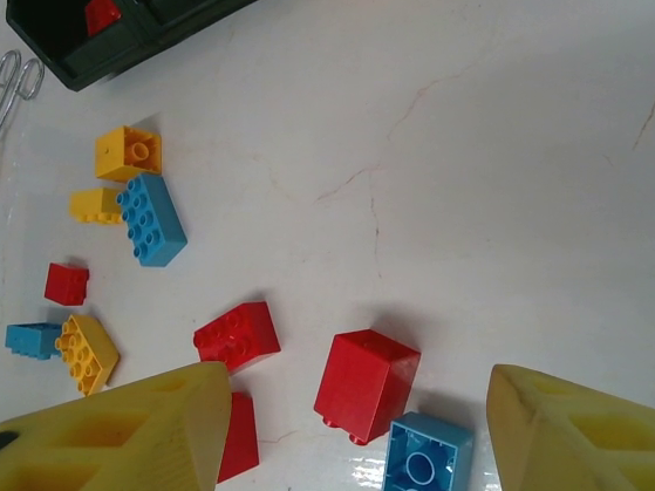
<question>A robot ignoring depth compares the image sizes of the blue brick located at column 425, row 465 and the small red brick located at column 101, row 11. Would it underestimate or overestimate the true size of the blue brick located at column 425, row 465 relative to the small red brick located at column 101, row 11?</question>
<answer>overestimate</answer>
<question>Which direction, right or left, is a sideways-moving arm going if it passes over the blue brick located at column 425, row 465 before the small red brick located at column 101, row 11?</question>
<answer>left</answer>
<question>Camera's-eye view: which sideways move, right or left, would risk hitting the small red brick located at column 101, row 11?</question>
<answer>left</answer>
<question>In a nearest-first ordering of the blue brick located at column 425, row 465 and the small red brick located at column 101, row 11 by distance from the camera, would placing the small red brick located at column 101, row 11 first be wrong or correct?</question>
<answer>wrong</answer>
